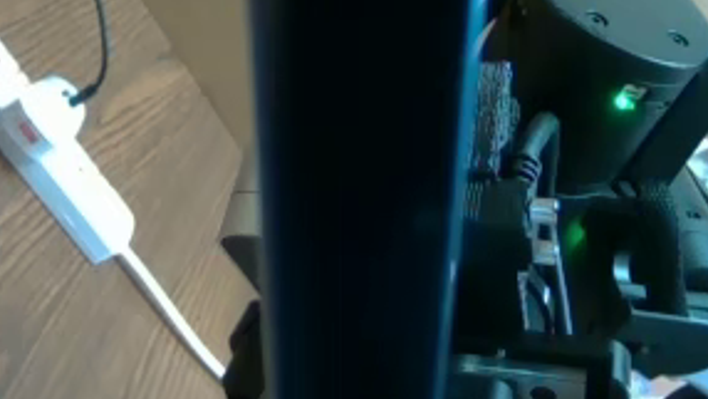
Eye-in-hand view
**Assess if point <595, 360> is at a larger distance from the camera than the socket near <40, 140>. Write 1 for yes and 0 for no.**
0

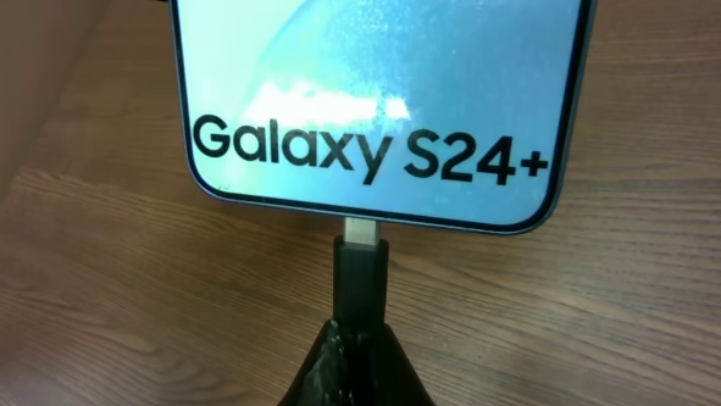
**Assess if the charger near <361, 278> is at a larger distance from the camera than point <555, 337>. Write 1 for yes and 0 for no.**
0

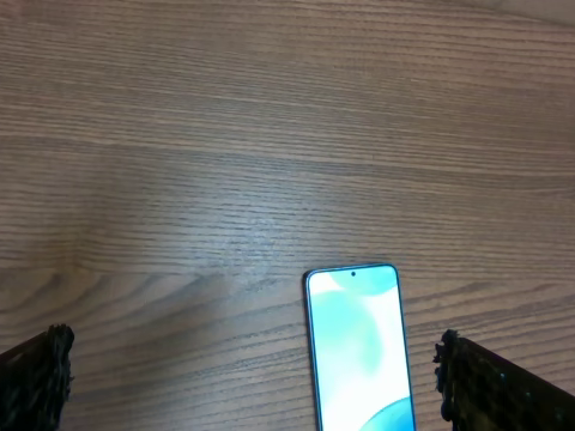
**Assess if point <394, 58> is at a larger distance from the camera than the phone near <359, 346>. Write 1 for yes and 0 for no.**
1

